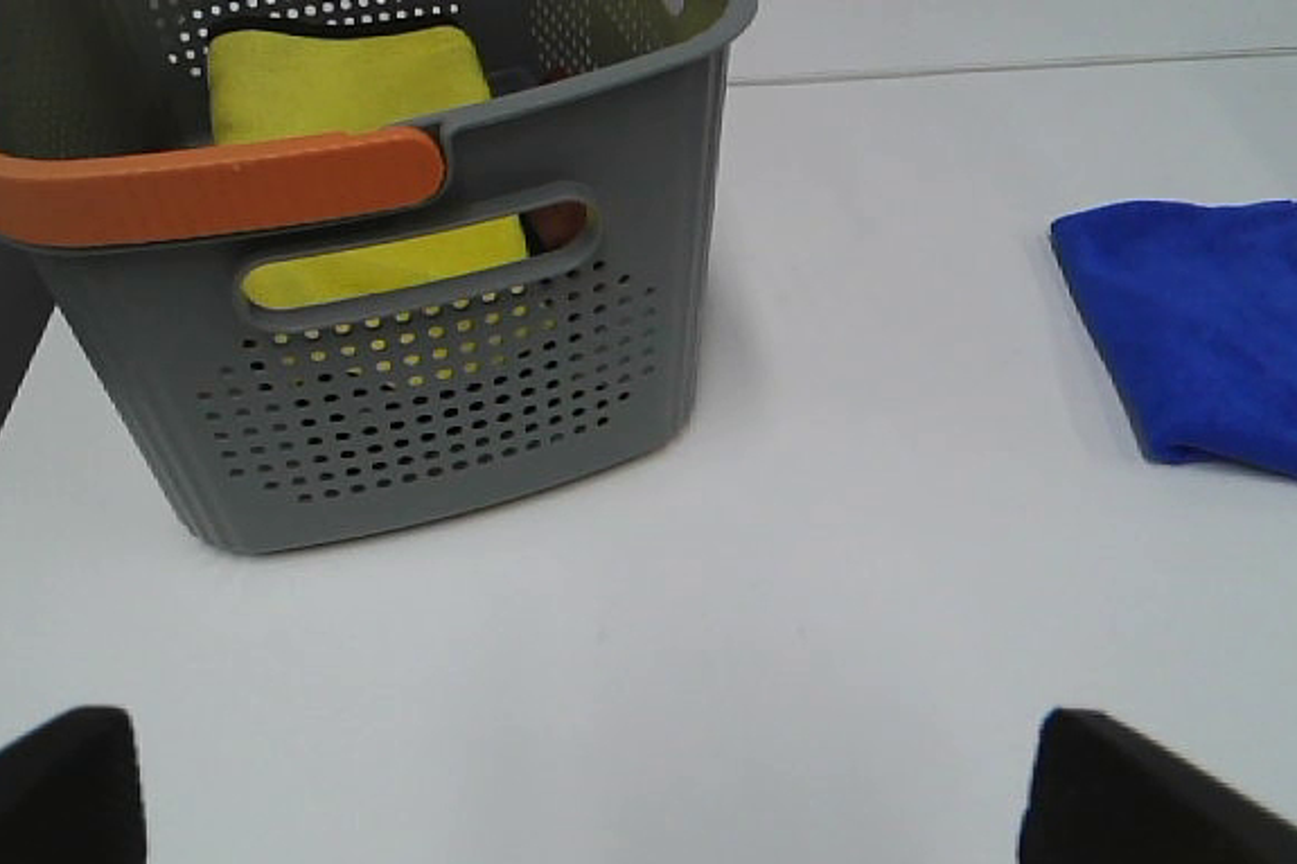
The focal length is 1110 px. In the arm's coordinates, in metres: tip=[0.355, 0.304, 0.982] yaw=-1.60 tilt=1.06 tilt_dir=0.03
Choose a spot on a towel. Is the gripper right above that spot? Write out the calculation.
Towel: at (1192, 294)
Spot straight below the gripper: below the image
Error right in the image ≈ 0.236 m
Error up in the image ≈ 0.310 m
Image right, in the arm's axes = (cos(yaw), sin(yaw)) = (cos(-1.60), sin(-1.60)) = (-0.029, -1.000)
Image up, in the arm's axes = (-sin(yaw), cos(yaw)) = (1.000, -0.029)
Move = error right × image right + error up × image up = 0.236 × (-0.029, -1.000) + 0.310 × (1.000, -0.029) = (0.303, -0.245) m
Target = tip + move = (0.355, 0.304) + (0.303, -0.245) = (0.658, 0.059) m
Distance to move = √(0.303² + (-0.245)²) = 0.390 m
Lined up (within 0.02 m)? 0.390 ≥ 0.02, so no
